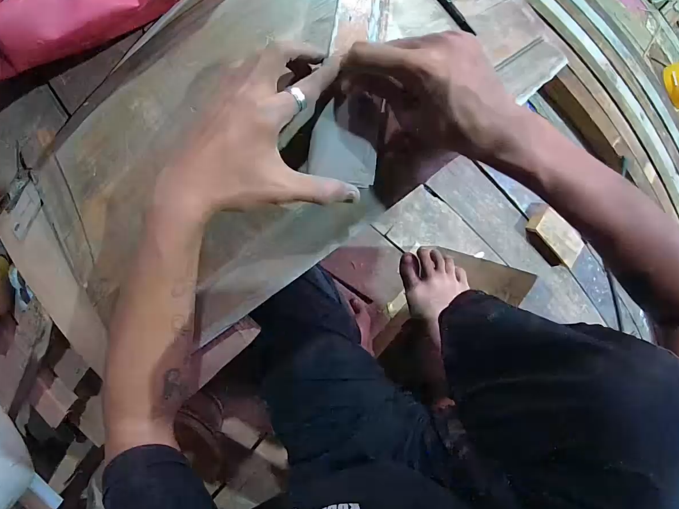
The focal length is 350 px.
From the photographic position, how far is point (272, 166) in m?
0.238

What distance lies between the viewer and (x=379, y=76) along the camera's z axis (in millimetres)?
213

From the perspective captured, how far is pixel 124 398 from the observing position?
0.806 ft

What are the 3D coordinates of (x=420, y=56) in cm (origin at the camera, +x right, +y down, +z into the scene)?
(5.4, -12.4, 19.3)

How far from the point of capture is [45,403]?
1.357 ft

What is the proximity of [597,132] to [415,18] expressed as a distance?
3.266 feet

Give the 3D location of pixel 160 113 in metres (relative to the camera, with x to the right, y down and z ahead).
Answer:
(-0.160, -0.128, 0.270)

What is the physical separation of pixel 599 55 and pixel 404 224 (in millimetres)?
968

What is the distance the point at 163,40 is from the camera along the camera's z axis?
0.872 feet

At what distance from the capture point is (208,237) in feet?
0.928

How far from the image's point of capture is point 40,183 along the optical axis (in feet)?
0.905

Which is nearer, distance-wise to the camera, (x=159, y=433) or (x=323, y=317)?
(x=159, y=433)

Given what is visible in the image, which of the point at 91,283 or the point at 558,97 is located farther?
the point at 558,97

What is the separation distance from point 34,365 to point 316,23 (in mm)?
601

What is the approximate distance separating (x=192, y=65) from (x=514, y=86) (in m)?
0.311

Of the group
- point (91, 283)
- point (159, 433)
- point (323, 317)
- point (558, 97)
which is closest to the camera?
point (159, 433)

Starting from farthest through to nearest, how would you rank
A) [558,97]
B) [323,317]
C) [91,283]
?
[558,97] > [323,317] > [91,283]

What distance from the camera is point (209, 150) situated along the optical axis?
0.220 meters

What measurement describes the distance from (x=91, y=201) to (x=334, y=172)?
0.776ft

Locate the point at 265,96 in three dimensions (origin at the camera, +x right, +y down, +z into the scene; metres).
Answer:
(-0.050, -0.111, 0.226)

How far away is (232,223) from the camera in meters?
0.285

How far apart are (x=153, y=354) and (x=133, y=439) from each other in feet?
0.332
